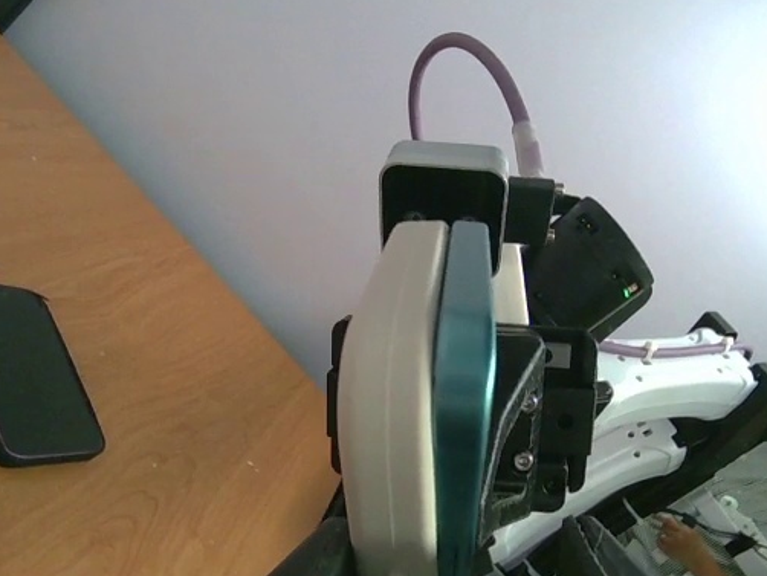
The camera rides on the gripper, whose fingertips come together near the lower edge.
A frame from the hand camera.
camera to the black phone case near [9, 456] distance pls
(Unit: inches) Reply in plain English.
14.4in from the camera.

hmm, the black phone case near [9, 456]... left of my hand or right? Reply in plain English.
I'm going with left.

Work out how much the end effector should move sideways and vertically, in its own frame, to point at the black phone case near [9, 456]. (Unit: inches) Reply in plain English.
Move 11.0in left and 5.9in down.

